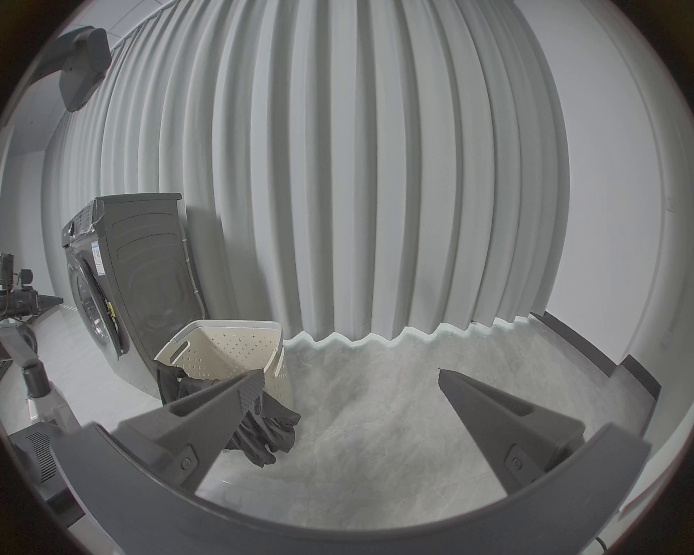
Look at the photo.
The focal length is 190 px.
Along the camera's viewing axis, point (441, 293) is 36.7 in out.
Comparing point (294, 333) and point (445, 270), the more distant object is point (294, 333).
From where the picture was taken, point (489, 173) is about 28.2 in away.
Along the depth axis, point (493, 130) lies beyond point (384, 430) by 4.8 in.
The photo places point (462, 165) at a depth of 29.5 in.
